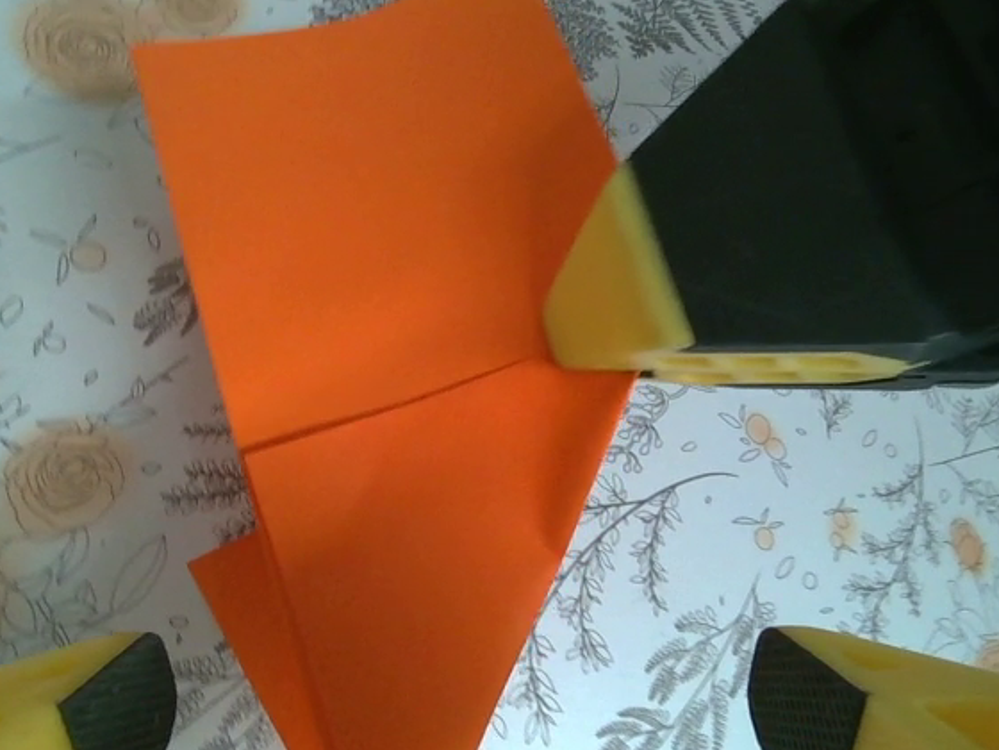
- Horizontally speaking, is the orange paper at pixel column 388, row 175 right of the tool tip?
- No
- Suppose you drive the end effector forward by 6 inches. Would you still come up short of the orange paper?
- No
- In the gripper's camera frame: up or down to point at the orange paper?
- Up
